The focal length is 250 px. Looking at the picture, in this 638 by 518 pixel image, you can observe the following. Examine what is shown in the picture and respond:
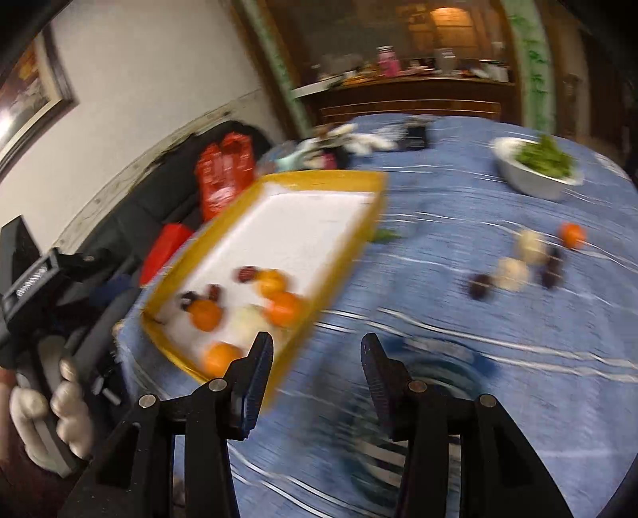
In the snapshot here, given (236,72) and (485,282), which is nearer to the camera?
(485,282)

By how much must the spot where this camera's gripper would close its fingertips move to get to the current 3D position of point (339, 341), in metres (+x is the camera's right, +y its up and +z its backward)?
(0.019, -0.020, -0.073)

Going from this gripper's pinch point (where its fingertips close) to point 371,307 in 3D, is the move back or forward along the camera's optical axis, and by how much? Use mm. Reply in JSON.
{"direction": "forward", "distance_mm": 84}

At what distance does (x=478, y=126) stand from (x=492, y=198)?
1.048 ft

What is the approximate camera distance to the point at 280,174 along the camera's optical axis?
39.2 cm

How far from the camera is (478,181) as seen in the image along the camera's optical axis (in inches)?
11.16

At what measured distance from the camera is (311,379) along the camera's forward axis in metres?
0.184

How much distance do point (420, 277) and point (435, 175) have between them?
206 mm

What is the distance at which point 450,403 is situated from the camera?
6.7 centimetres

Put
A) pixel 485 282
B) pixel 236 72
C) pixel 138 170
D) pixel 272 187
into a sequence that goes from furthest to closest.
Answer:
pixel 236 72 → pixel 138 170 → pixel 272 187 → pixel 485 282

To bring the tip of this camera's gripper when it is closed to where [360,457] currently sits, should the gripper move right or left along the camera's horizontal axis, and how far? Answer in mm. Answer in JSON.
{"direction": "right", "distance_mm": 30}

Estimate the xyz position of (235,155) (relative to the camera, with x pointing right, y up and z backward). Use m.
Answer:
(-0.301, 0.451, -0.815)

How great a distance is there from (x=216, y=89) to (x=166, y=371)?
1.728m

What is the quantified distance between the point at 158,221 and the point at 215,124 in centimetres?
80.0

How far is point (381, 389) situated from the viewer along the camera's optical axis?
0.260ft

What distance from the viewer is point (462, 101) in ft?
2.437

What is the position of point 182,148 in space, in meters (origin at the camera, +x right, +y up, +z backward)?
(-0.742, 0.704, -1.084)

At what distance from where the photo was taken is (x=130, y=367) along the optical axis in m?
0.250

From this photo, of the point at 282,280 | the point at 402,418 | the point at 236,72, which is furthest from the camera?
the point at 236,72

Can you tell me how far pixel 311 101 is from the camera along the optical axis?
1.183 metres

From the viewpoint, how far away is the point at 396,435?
6.3 centimetres

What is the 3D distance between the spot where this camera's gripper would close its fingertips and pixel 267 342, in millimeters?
33

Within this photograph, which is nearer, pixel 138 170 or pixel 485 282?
pixel 485 282

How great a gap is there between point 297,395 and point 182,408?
0.126 meters

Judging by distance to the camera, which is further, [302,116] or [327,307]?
[302,116]

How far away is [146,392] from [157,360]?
4.4cm

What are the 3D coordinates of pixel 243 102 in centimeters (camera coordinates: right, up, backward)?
(-50.9, 122.5, -137.3)
